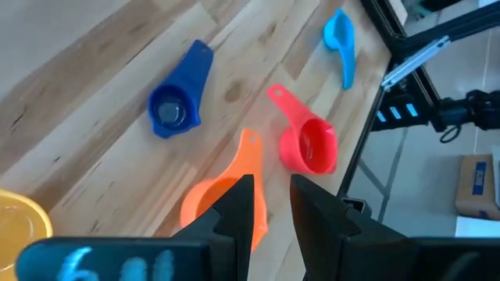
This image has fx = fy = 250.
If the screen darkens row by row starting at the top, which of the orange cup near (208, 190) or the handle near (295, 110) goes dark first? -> The handle.
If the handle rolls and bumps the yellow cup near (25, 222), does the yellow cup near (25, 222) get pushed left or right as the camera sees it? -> Left.
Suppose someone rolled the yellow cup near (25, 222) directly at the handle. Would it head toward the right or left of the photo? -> Right.
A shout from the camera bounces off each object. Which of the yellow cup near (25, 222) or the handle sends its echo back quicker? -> The yellow cup.
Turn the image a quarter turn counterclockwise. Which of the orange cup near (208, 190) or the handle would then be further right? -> The orange cup.
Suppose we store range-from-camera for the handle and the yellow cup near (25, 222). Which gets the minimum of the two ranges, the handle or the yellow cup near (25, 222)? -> The yellow cup.
